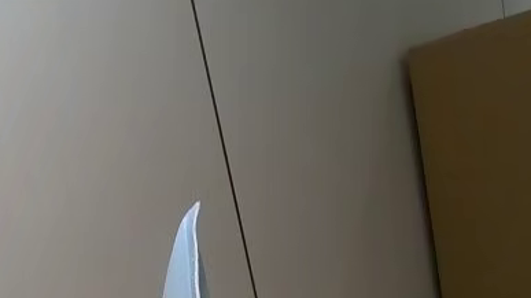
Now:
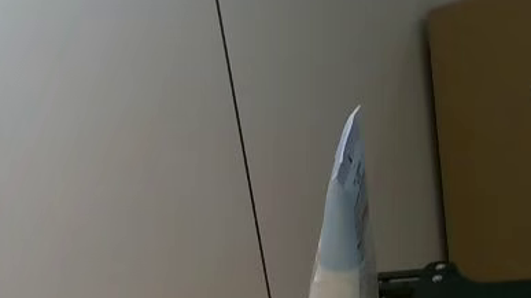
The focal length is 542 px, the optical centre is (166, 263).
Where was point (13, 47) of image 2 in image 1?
[3, 107]
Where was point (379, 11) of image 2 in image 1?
[360, 53]
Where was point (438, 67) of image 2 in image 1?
[420, 104]
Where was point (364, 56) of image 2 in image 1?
[348, 97]
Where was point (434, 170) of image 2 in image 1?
[420, 203]
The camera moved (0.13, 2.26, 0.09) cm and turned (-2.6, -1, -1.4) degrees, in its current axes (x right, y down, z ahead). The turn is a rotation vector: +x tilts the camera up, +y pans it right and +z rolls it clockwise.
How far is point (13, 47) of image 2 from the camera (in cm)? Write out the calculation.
Match in image 1: (3, 107)
Lens distortion: small
Corrected for the turn = (3, 107) rotated by (2.6, 1, 1.4) degrees = (15, 77)
Parallax in y = 77 - 47 = 30 px
Pixels from centre = 77 - 263 = -186 px
Depth = (focal length * move down - pixels from centre * move ahead) / parallax = (542 * 2.26 - (-186) * 0.09) / 30 = (1224.92 - (-16.74)) / 30 = 1241.66 / 30 = 41.4 cm
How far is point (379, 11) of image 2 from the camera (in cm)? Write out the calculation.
Match in image 1: (360, 53)
Lens distortion: small
Corrected for the turn = (360, 53) rotated by (2.6, 1, 1.4) degrees = (380, 28)
Parallax in y = 28 - 11 = 17 px
Pixels from centre = 28 - 263 = -235 px
Depth = (focal length * move down - pixels from centre * move ahead) / parallax = (542 * 2.26 - (-235) * 0.09) / 17 = (1224.92 - (-21.15)) / 17 = 1246.07 / 17 = 73.3 cm
